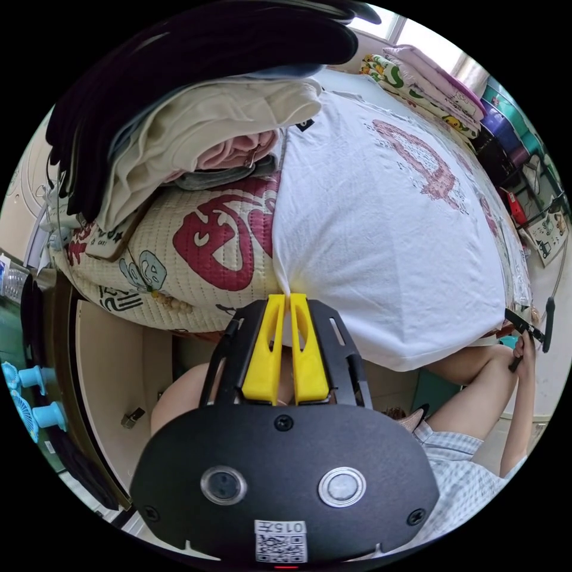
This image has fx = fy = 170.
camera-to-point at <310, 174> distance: 0.242 m
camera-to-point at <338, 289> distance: 0.209 m
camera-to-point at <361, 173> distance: 0.244 m
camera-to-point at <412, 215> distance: 0.236 m
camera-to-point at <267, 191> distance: 0.231 m
